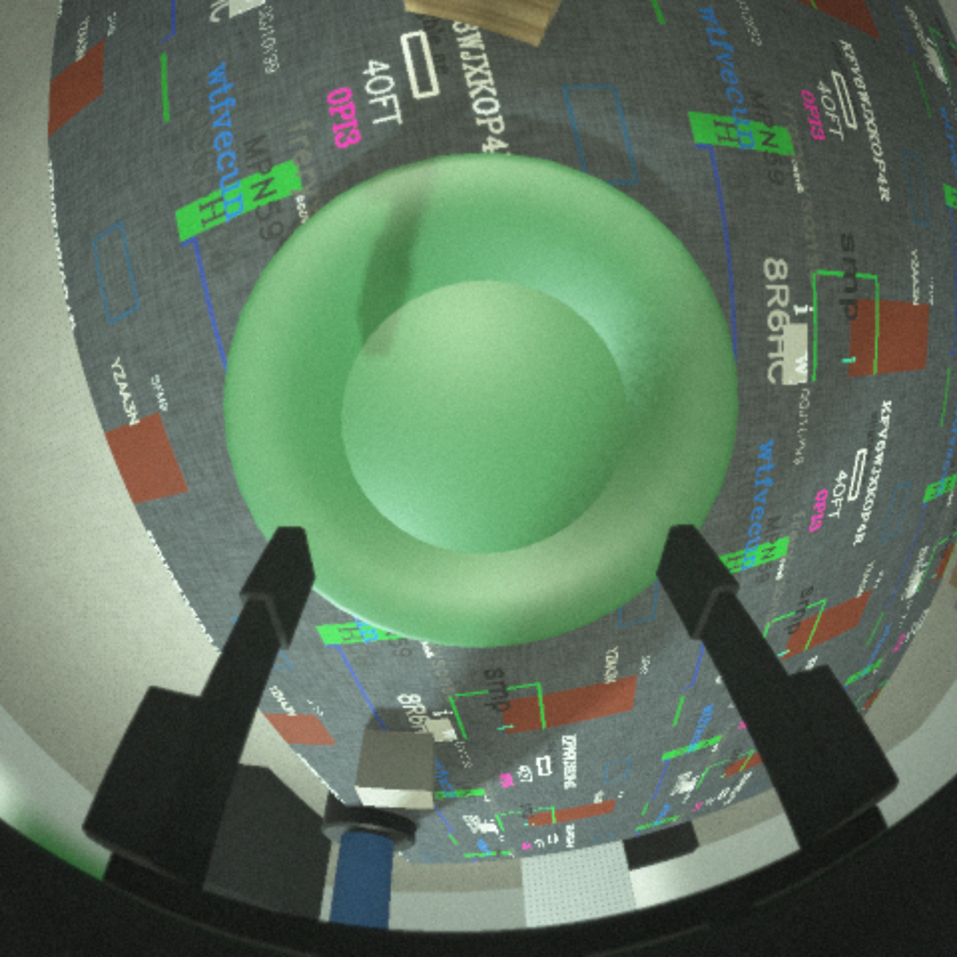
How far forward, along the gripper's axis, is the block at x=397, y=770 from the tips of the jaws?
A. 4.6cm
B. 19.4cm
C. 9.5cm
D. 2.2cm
D.

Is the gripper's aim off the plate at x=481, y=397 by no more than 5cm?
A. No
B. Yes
B.

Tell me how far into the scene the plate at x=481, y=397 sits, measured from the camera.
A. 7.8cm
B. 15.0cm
B.

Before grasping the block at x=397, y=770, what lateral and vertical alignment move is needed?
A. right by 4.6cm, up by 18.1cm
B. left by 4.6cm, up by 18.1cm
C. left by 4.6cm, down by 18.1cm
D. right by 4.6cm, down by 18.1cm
C.

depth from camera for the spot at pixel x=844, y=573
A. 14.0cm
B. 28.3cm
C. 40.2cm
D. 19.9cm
D.

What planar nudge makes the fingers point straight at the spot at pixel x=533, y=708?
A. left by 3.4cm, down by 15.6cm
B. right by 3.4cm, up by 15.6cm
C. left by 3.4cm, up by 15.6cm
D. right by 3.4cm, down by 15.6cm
D.

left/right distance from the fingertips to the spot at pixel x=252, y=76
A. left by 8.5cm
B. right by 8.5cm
A.

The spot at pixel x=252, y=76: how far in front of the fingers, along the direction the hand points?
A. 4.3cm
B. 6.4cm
B.

